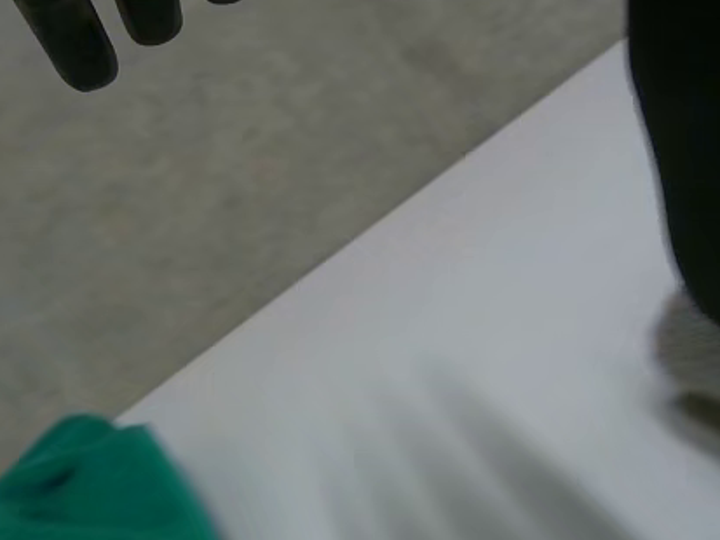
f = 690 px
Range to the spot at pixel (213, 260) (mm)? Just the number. 654
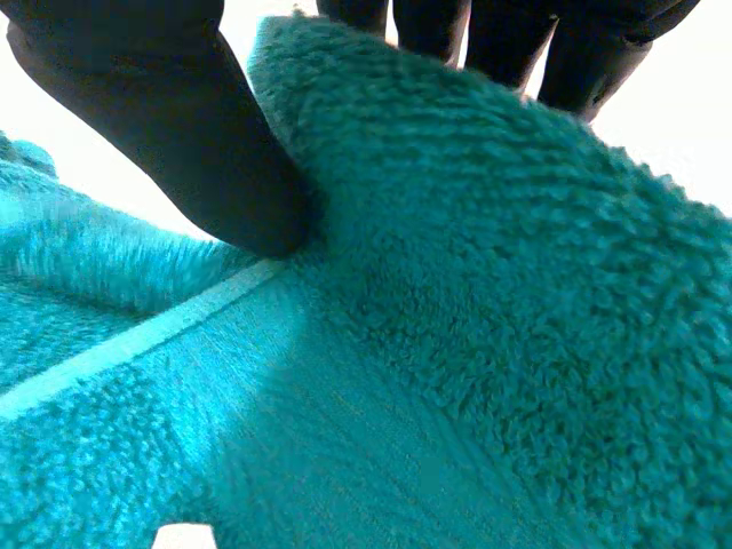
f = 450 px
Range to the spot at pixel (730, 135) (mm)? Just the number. 460
